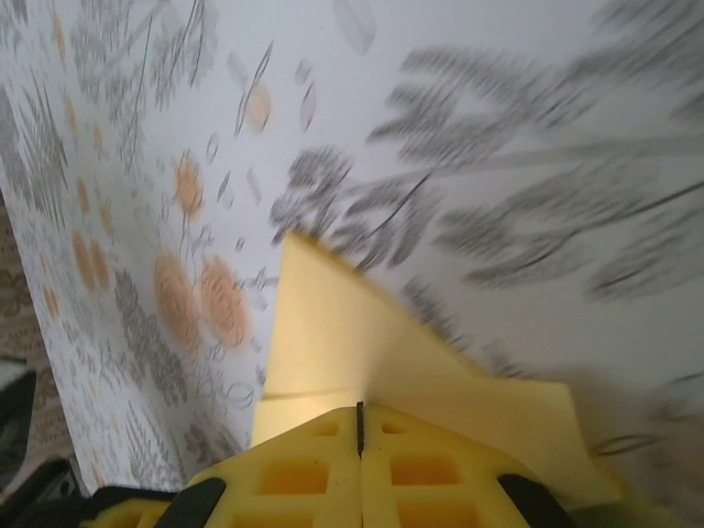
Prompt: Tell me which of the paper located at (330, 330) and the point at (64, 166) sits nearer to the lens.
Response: the paper located at (330, 330)

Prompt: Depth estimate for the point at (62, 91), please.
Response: 21.8 centimeters

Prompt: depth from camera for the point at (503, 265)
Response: 6.3 centimeters

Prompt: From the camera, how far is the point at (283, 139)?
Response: 9.5 centimeters

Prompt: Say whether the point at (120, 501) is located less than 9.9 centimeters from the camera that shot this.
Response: nope

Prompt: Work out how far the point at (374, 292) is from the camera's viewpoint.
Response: 8.4 centimeters

